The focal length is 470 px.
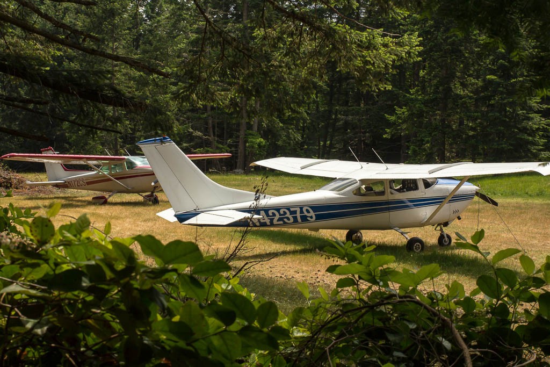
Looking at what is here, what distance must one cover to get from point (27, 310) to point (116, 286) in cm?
25

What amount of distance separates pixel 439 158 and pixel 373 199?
2656 centimetres

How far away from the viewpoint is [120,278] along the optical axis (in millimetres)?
768

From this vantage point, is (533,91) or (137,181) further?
(137,181)

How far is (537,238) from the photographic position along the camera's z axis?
465 inches

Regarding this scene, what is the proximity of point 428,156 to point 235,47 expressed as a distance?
31.4 metres

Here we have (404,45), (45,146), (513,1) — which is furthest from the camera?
(45,146)

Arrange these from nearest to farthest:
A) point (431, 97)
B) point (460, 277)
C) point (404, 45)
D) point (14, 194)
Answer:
point (460, 277)
point (404, 45)
point (14, 194)
point (431, 97)

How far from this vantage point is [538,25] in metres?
2.52

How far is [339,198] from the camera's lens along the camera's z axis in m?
9.88

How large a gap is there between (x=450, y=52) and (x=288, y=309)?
29283 mm

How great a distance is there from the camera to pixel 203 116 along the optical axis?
46125 mm

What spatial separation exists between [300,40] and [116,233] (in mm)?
6997

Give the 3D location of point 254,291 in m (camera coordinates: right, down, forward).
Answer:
(-0.26, 1.39, 6.02)

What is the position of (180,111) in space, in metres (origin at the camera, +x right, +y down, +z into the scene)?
(-9.26, -7.03, 45.62)

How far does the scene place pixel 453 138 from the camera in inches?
1319

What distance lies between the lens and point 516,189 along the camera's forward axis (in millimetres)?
22922

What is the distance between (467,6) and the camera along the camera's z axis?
251cm

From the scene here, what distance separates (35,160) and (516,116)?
92.5ft

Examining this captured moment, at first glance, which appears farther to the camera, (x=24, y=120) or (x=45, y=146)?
(x=45, y=146)

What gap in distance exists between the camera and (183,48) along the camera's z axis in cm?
4125

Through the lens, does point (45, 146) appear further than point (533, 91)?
Yes

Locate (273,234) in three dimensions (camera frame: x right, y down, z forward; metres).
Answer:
(-0.03, 1.31, 12.15)
